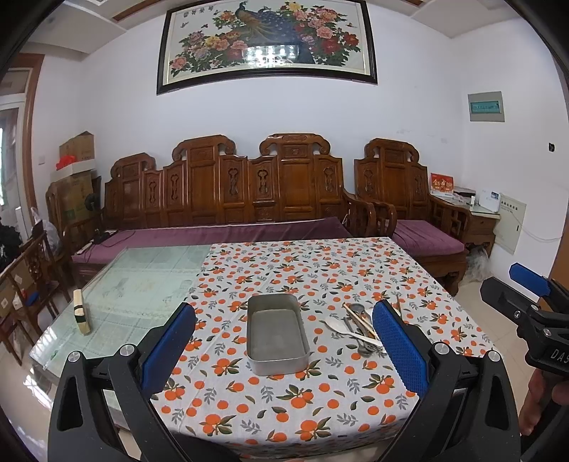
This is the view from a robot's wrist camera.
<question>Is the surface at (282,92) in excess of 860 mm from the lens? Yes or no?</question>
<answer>yes</answer>
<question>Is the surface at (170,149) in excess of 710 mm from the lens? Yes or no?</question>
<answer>yes</answer>
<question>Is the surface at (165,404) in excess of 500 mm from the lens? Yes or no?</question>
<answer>no</answer>
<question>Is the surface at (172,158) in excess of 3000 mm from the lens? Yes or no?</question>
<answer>no</answer>
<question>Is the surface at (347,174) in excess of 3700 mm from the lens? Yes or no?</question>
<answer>no</answer>
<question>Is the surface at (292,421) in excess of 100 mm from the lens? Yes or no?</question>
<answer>yes</answer>
